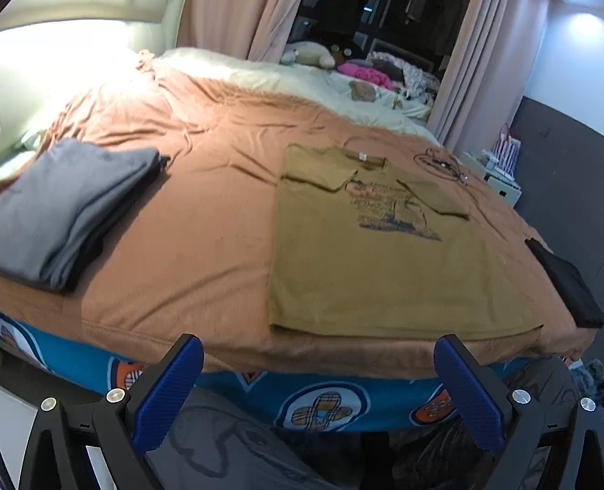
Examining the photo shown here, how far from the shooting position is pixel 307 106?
1.059 m

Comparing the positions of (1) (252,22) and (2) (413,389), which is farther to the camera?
(1) (252,22)

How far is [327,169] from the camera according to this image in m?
0.670

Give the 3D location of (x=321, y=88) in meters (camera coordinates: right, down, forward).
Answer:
(0.087, -0.793, 1.254)

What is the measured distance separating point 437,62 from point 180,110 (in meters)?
2.403

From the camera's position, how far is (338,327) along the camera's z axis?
30.3 cm

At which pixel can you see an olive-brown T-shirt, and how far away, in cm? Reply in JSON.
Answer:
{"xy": [373, 253], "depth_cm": 43.8}

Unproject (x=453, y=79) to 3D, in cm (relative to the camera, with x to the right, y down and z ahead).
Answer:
(96.7, -109.4, 139.4)

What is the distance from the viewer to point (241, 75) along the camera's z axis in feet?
3.346

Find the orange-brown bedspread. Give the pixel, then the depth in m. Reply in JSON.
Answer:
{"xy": [205, 221], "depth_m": 0.403}

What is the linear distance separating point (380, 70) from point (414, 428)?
6.822ft

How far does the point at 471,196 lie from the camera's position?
0.873 meters

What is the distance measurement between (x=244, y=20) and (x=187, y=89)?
0.798 m

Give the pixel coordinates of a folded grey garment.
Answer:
(56, 212)

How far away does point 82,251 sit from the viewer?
9.92 inches

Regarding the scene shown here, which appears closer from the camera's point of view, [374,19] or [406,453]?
[406,453]

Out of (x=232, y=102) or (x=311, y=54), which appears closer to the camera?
(x=232, y=102)

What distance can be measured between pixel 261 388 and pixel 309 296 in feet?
0.483

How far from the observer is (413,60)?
80.45 inches

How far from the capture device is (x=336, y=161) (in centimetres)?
75.1
